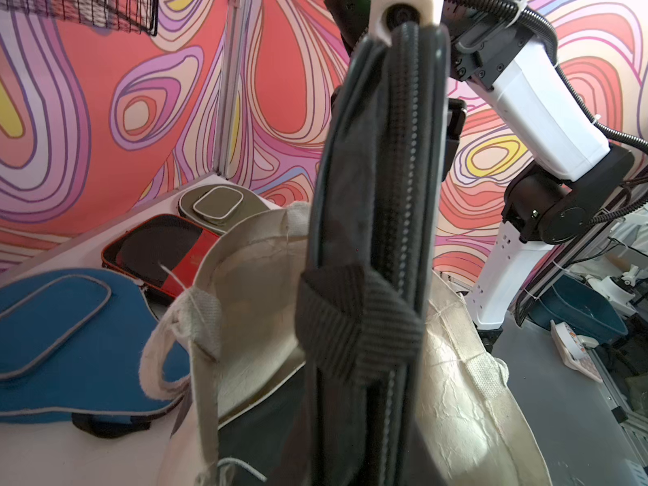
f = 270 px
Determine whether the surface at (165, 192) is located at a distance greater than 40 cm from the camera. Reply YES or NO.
YES

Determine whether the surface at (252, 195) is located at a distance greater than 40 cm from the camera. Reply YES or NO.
YES

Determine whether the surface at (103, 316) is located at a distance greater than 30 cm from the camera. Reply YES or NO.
YES

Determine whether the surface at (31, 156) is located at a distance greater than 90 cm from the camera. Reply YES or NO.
NO

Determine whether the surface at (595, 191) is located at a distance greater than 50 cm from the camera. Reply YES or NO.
NO

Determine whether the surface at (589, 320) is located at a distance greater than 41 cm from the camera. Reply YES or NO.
YES

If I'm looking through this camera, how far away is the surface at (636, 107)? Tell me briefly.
Measured from the camera, the surface at (636, 107) is 50.9 cm away.

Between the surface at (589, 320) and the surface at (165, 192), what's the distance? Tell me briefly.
The distance separating the surface at (589, 320) and the surface at (165, 192) is roughly 121.3 cm.

